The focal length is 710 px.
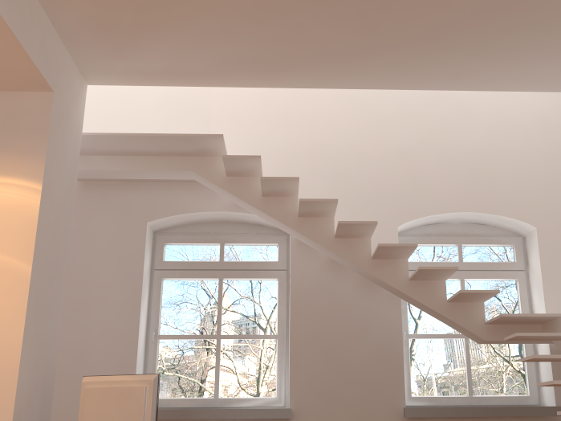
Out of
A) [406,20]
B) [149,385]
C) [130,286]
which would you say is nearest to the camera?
[149,385]

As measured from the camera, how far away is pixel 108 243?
6518 mm

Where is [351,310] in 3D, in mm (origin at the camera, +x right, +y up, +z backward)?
(635, -884, -6325)

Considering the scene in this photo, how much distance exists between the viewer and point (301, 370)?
618cm

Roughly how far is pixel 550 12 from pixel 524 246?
2939mm

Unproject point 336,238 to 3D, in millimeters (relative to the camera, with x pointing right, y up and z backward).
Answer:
(461, -226, -5821)

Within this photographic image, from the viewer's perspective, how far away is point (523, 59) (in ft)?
16.7

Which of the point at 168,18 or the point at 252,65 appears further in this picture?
the point at 252,65

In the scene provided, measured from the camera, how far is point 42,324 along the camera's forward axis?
4706mm

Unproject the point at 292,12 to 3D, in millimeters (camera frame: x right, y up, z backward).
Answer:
(77, 1279, -4553)

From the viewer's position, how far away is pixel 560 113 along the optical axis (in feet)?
22.5

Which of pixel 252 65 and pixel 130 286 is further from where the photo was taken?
pixel 130 286

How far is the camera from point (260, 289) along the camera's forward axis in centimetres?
851

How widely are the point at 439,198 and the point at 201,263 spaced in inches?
91.6

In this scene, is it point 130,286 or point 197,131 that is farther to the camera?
point 197,131

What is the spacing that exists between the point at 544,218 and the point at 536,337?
191 cm

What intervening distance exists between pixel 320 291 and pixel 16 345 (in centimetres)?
278

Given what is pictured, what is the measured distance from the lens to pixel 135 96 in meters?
6.93

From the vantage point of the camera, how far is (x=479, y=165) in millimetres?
6705

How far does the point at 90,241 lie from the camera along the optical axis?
652 cm

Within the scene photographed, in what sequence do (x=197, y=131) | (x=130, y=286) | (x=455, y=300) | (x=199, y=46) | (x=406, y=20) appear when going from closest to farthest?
1. (x=406, y=20)
2. (x=199, y=46)
3. (x=455, y=300)
4. (x=130, y=286)
5. (x=197, y=131)

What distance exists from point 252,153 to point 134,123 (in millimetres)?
1166

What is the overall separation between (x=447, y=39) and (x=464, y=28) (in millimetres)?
173
